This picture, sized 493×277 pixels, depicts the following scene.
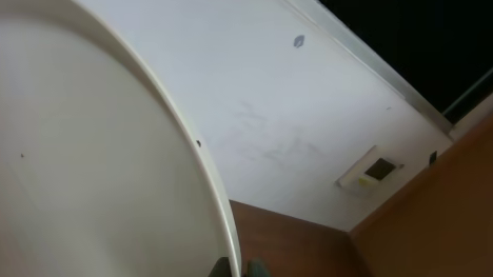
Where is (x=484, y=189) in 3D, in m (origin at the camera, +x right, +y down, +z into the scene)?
(0.535, 0.114, 0.769)

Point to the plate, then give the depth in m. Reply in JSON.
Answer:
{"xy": [42, 173], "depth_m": 0.122}

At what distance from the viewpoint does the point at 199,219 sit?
10.3cm

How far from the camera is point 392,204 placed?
91.6cm

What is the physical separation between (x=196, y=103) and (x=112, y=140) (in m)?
0.428

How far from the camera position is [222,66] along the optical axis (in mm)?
509

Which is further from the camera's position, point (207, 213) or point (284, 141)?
point (284, 141)

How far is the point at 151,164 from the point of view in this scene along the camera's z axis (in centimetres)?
10.7

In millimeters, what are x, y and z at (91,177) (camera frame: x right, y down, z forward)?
(-54, 13, 116)

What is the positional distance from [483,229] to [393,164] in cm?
22.7

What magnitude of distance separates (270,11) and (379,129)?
0.379 m

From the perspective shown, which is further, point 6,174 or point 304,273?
point 304,273

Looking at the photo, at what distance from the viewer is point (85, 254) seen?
4.84 inches

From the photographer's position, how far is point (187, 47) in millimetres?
473

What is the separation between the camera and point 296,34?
513mm

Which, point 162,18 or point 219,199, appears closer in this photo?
point 219,199

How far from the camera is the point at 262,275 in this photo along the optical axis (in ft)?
0.260

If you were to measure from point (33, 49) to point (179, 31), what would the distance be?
1.173ft
